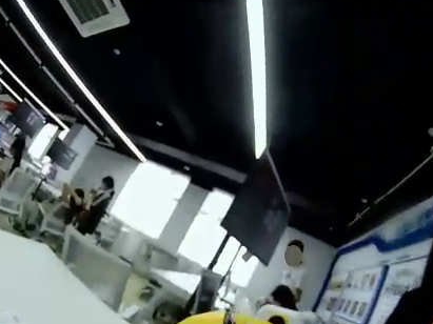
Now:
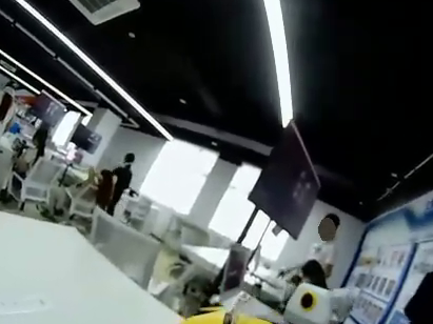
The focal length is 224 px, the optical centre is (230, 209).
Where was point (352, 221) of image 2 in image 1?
[322, 247]
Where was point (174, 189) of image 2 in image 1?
[145, 212]
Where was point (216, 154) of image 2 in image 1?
[188, 178]
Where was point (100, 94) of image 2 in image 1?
[79, 109]
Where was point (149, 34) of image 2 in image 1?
[134, 52]
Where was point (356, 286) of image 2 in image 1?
[327, 310]
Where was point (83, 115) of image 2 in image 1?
[61, 129]
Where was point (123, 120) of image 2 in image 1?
[99, 138]
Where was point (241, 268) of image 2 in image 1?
[212, 294]
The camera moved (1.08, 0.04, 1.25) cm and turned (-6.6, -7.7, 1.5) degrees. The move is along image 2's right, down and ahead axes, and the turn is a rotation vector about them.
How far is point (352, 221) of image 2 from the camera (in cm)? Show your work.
In image 1: (322, 247)
Lens distortion: too large to triangulate
Depth ~ 418.4 cm
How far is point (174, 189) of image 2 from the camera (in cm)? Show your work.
In image 1: (145, 212)
Lens distortion: too large to triangulate
Depth ~ 514.1 cm
